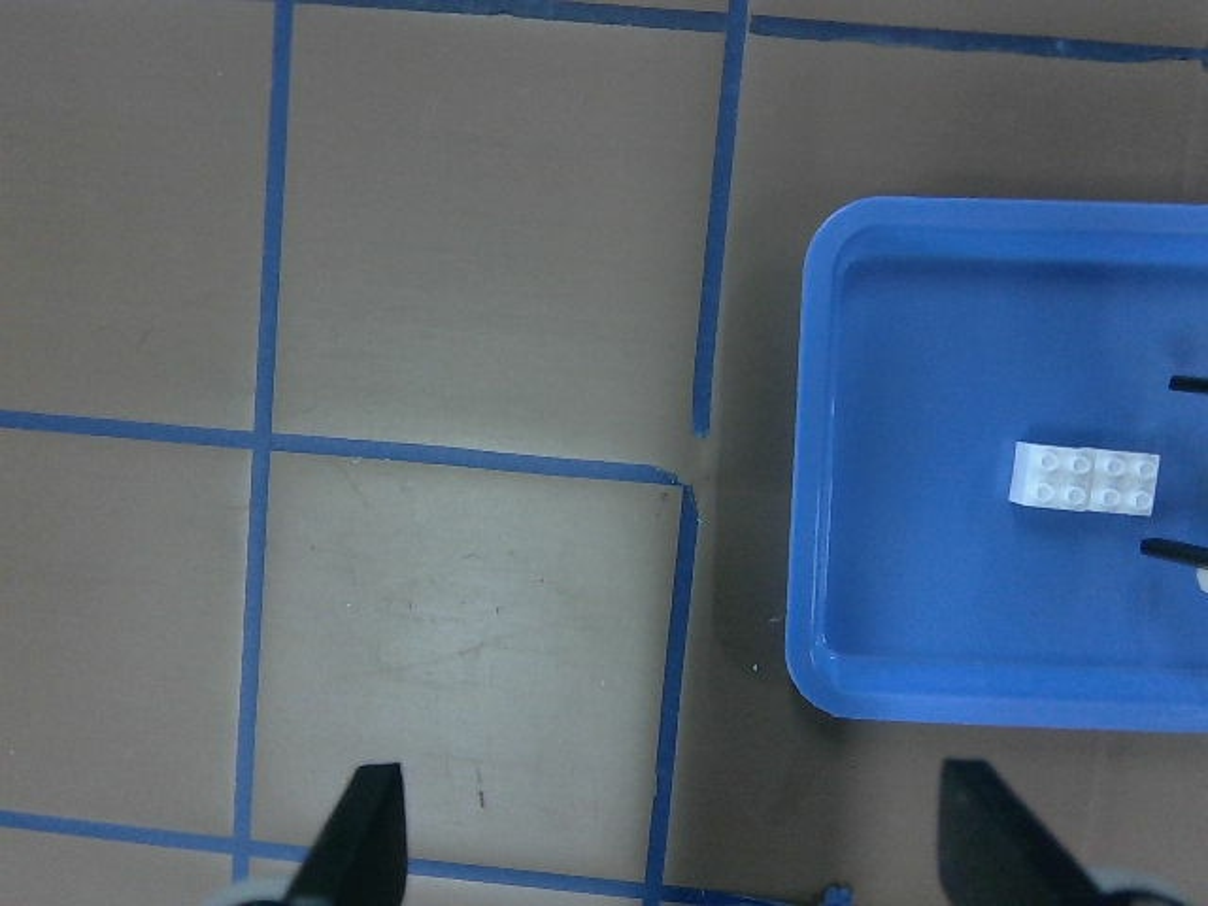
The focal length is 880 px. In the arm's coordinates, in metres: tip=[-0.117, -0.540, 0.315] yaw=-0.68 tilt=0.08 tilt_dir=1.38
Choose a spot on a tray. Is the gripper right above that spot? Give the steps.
Tray: at (838, 671)
Going straight down, the gripper lands at: (657, 534)
Error right in the image ≈ 0.095 m
Error up in the image ≈ -0.073 m
Image right, in the arm's axes = (cos(yaw), sin(yaw)) = (cos(-0.68), sin(-0.68)) = (0.778, -0.629)
Image up, in the arm's axes = (-sin(yaw), cos(yaw)) = (0.629, 0.778)
Move = error right * image right + error up * image up = 0.095 * (0.778, -0.629) + (-0.073) * (0.629, 0.778) = (0.028, -0.117) m
Goal = tip + move = (-0.117, -0.540) + (0.028, -0.117) = (-0.089, -0.657) m
Length of the move = sqrt(0.028^2 + (-0.117)^2) = 0.120 m
Lined up (within 0.02 m)? 0.120 >= 0.02, so no
